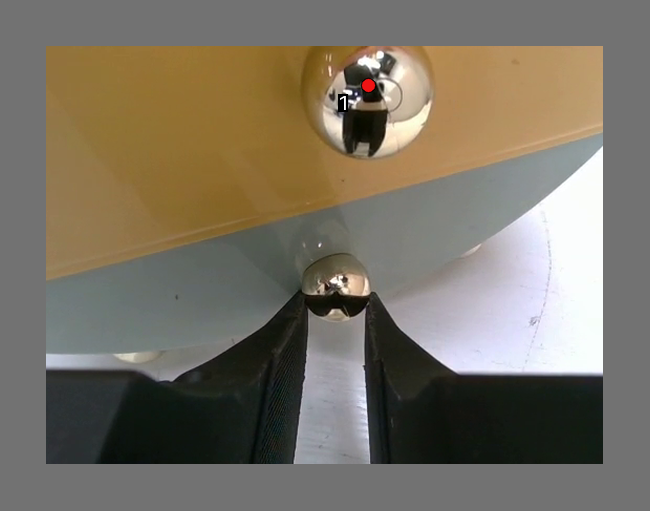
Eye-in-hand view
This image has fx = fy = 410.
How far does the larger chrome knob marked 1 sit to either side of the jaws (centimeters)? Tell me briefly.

Just about 0.9 cm to the right.

